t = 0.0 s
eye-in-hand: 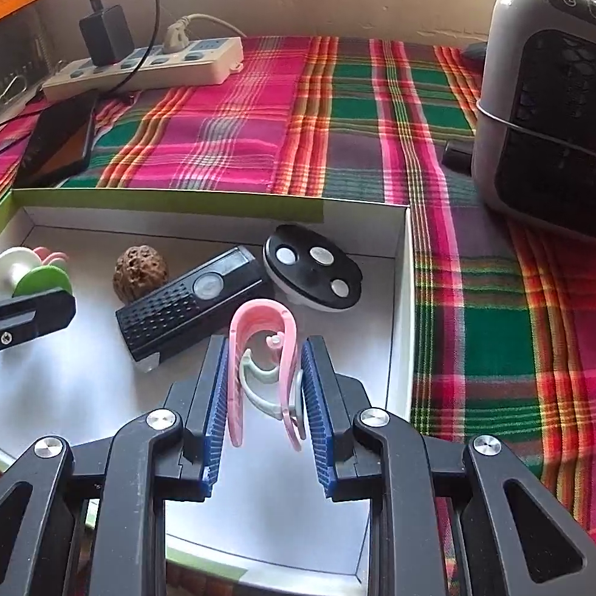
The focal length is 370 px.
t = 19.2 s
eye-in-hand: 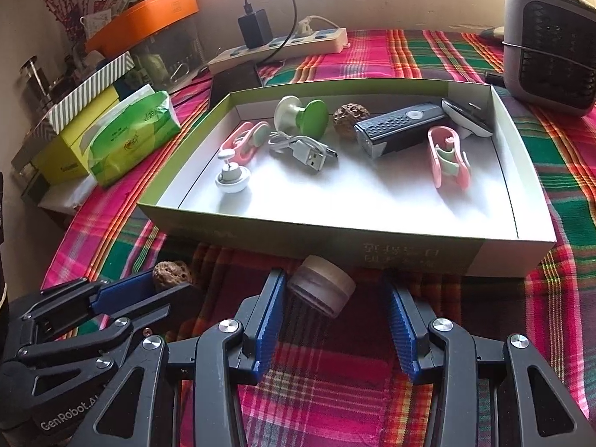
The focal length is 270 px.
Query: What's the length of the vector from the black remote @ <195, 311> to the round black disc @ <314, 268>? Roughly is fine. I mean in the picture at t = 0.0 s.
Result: 2 in
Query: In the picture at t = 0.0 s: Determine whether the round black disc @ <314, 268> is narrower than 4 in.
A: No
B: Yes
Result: B
